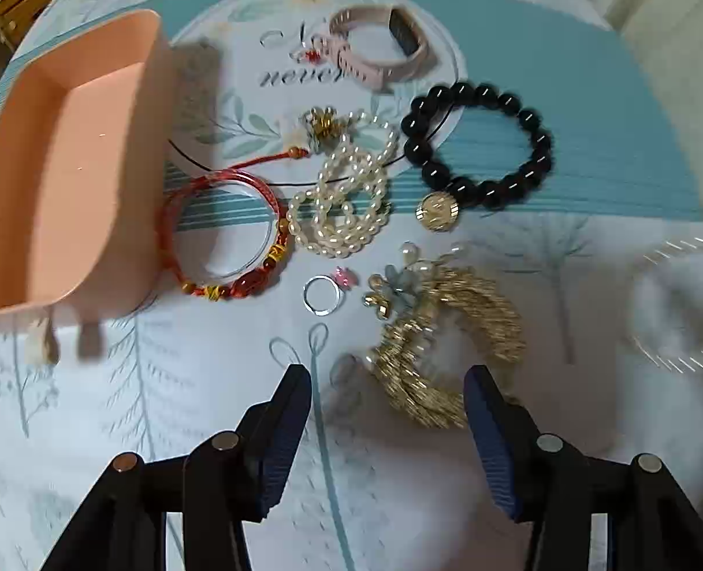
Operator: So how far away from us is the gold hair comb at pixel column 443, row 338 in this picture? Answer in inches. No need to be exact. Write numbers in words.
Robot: six inches
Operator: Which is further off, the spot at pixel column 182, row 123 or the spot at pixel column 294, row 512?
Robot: the spot at pixel column 182, row 123
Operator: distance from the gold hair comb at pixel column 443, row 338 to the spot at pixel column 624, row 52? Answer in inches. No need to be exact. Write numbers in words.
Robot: fifteen inches
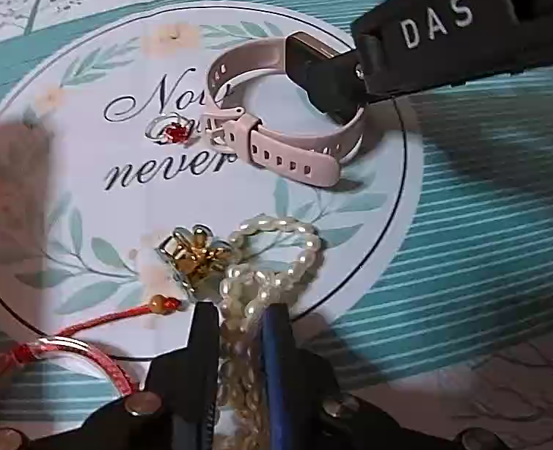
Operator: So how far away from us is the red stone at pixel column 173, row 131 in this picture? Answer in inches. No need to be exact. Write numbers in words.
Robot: seven inches
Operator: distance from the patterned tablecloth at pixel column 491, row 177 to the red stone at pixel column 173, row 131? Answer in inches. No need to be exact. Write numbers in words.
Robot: five inches
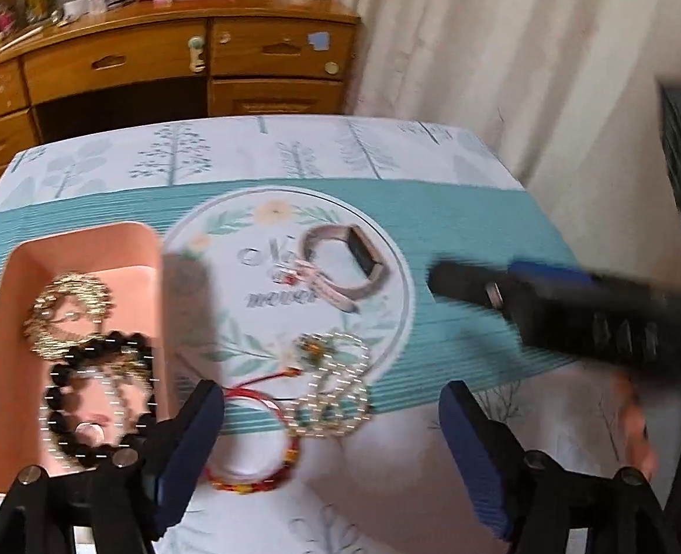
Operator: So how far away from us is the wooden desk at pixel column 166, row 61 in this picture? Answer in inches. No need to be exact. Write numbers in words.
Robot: twenty-six inches
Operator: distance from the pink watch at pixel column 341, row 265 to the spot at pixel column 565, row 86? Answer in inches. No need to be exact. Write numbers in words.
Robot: fifteen inches
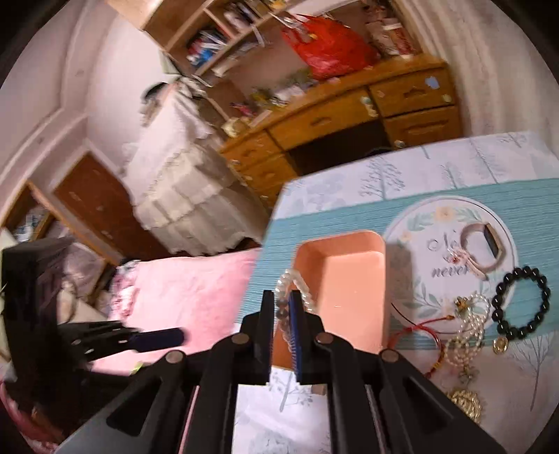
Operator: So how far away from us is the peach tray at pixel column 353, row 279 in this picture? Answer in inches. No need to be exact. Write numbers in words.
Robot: eleven inches
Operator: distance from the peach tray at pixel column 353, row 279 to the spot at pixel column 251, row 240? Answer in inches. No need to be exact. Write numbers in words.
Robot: fifty-four inches
